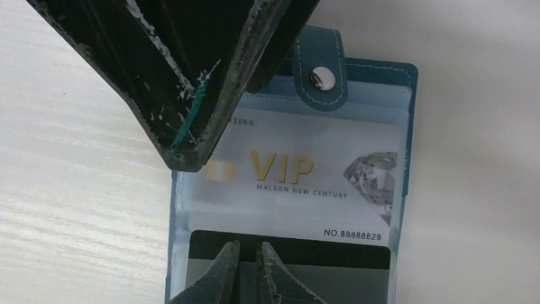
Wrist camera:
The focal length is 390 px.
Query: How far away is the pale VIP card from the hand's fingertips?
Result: 0.038 meters away.
